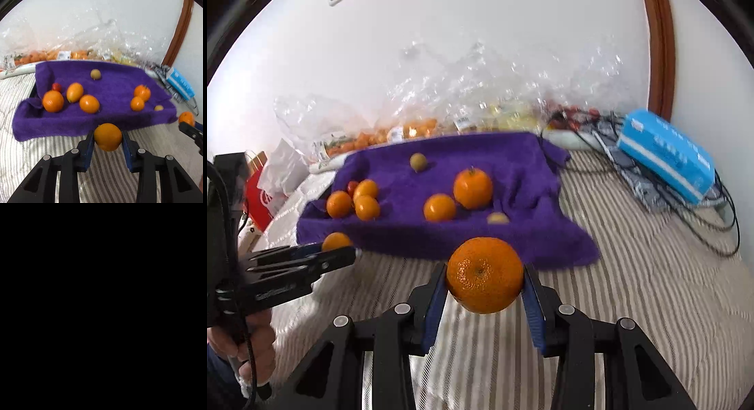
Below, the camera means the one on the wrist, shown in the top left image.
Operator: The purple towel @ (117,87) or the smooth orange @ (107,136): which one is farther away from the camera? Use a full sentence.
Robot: When the purple towel @ (117,87) and the smooth orange @ (107,136) are compared by camera distance, the farther is the purple towel.
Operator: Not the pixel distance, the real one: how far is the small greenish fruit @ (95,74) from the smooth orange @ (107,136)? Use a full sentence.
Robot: From the small greenish fruit @ (95,74) to the smooth orange @ (107,136) it is 0.191 m.
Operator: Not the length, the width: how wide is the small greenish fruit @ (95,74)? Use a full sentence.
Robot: To fit around the small greenish fruit @ (95,74), the fingers should spread 0.028 m.
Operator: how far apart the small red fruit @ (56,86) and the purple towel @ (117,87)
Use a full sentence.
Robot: Between the small red fruit @ (56,86) and the purple towel @ (117,87), the distance is 0.155 m.
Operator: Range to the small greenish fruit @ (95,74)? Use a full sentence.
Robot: Looking through the camera, the small greenish fruit @ (95,74) is about 0.243 m away.
